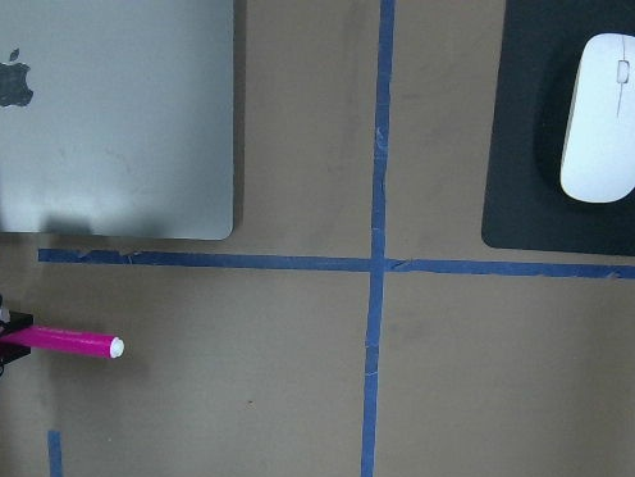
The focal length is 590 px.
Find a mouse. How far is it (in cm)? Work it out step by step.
Pixel: (615, 99)
Edge pixels: (595, 202), (628, 36)
Size in the image = sqrt((628 - 595)^2 + (202 - 36)^2) = 169 px
Actual size ≈ 11.2 cm
Depth = focal length * actual size / size in the image = 590 * 11.2 / 169 = 39.1 cm
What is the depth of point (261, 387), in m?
0.46
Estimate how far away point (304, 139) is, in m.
0.42
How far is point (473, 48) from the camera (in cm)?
41.0
